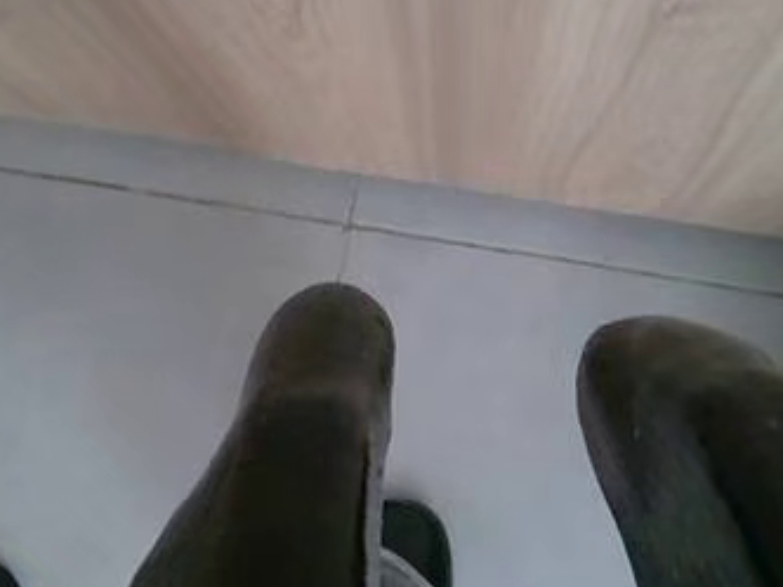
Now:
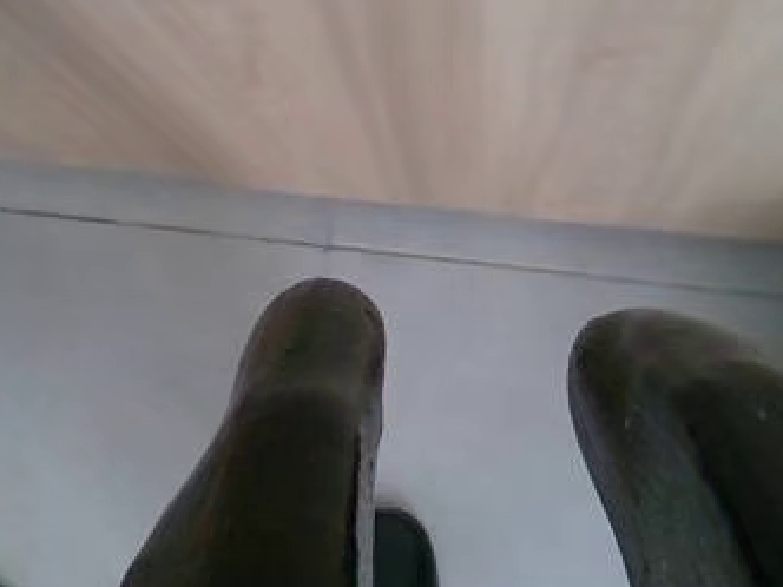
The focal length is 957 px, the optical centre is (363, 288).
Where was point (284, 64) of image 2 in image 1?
[331, 11]
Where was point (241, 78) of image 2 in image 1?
[282, 27]
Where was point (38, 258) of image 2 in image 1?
[47, 223]
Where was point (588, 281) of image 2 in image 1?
[616, 274]
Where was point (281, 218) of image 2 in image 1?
[301, 193]
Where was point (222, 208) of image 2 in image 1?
[240, 181]
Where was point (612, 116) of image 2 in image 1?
[676, 85]
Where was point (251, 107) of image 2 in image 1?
[287, 62]
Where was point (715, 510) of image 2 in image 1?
on the gripper
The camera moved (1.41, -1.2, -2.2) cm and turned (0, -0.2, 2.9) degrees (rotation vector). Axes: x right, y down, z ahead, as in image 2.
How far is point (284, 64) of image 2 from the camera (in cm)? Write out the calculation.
Match in image 1: (331, 11)
Lens distortion: small
Without the rotation = (331, 11) rotated by (0, 0.2, -2.9) degrees = (320, 13)
Parallax in y = 13 − 64 = -51 px
Pixels from centre = 13 − 288 = -275 px
Depth = (focal length × move down − pixels from centre × move ahead) ÷ parallax = (957 × (-1.2) − (-275) × (-2.2)) ÷ (-51) = (-1148.4 − 605) ÷ (-51) = -1753.4 ÷ (-51) = 34.4 cm
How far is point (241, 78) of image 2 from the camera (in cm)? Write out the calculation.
Match in image 1: (282, 27)
Lens distortion: small
Without the rotation = (282, 27) rotated by (0, 0.2, -2.9) degrees = (272, 31)
Parallax in y = 31 − 78 = -47 px
Pixels from centre = 31 − 288 = -257 px
Depth = (focal length × move down − pixels from centre × move ahead) ÷ parallax = (957 × (-1.2) − (-257) × (-2.2)) ÷ (-47) = (-1148.4 − 565.4) ÷ (-47) = -1713.8 ÷ (-47) = 36.5 cm
